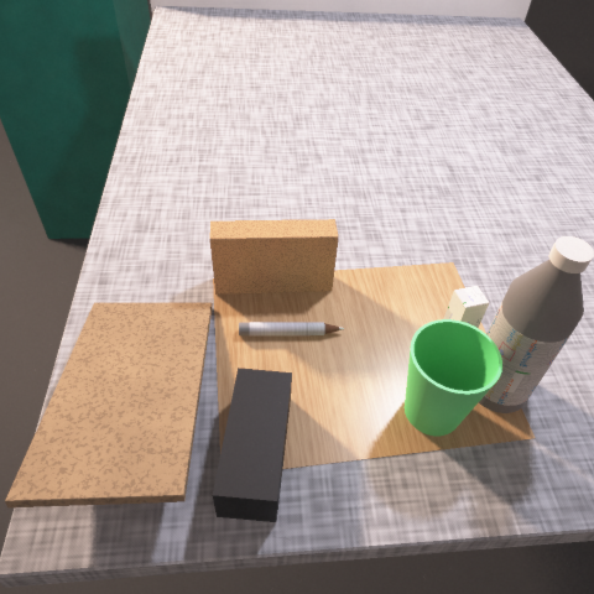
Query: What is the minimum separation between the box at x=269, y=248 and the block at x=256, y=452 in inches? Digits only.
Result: 5
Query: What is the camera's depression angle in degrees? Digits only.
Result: 47
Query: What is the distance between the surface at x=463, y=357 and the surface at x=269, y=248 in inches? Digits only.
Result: 9
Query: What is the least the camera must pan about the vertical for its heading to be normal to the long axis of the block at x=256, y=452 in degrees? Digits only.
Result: 85
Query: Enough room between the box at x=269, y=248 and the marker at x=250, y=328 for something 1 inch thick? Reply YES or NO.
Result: YES
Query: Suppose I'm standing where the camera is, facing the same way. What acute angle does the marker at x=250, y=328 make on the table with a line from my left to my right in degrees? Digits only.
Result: 2
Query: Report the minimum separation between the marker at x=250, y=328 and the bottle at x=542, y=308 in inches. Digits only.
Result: 6
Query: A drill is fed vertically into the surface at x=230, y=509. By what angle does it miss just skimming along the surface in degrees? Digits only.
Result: 0
